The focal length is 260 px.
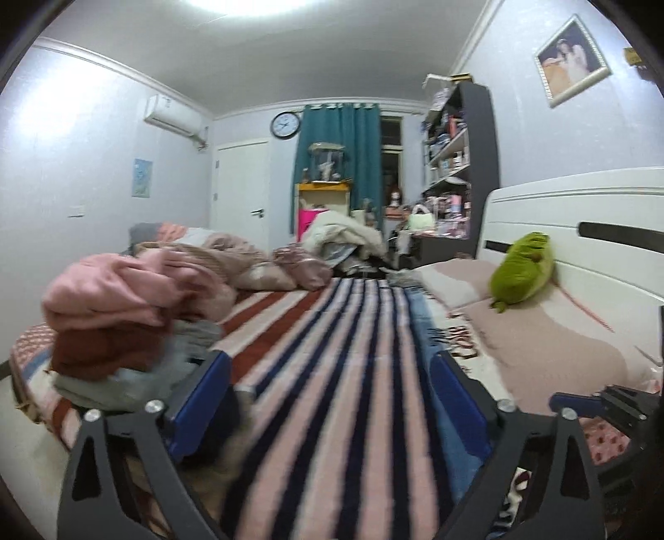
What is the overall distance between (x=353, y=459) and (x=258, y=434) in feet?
0.51

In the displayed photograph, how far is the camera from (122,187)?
1744mm

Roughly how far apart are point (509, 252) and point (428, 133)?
7.737ft

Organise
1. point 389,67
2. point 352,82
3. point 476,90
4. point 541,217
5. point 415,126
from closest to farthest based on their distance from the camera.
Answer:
point 541,217 < point 476,90 < point 389,67 < point 352,82 < point 415,126

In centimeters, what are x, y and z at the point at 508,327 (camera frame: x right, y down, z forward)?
(51.3, 13.6, 60.1)

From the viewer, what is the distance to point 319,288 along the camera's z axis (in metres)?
1.25

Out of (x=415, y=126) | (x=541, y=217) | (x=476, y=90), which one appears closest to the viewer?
(x=541, y=217)

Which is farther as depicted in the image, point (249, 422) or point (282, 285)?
point (282, 285)

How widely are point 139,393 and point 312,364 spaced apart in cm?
44.5

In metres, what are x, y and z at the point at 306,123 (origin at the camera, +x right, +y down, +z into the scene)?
(-0.322, -2.057, 2.878)

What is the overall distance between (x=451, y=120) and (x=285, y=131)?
222.1 centimetres

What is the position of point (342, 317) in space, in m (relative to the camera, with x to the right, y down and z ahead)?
(0.039, 0.132, 0.903)

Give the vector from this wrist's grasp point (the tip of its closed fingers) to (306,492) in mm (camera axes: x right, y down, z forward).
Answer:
(-31, 237, 112)

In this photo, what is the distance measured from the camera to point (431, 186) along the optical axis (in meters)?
2.49

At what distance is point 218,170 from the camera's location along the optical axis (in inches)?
126.76

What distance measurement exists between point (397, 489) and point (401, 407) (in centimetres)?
19.0

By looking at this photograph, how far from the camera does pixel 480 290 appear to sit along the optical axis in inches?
36.47

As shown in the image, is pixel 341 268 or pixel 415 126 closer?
pixel 341 268

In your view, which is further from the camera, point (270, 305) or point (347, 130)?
point (347, 130)

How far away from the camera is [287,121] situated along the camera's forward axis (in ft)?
9.73

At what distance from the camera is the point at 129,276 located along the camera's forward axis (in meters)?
0.20

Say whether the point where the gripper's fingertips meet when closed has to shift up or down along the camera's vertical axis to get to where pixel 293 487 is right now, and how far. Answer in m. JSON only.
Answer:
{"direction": "down", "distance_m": 0.235}

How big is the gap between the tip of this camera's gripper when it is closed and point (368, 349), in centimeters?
57.6

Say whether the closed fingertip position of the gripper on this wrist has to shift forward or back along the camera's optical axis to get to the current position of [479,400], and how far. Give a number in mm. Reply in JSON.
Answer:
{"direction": "back", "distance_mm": 56}

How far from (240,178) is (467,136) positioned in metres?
2.91

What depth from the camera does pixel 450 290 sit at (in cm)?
103.6

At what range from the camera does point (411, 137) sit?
2853 millimetres
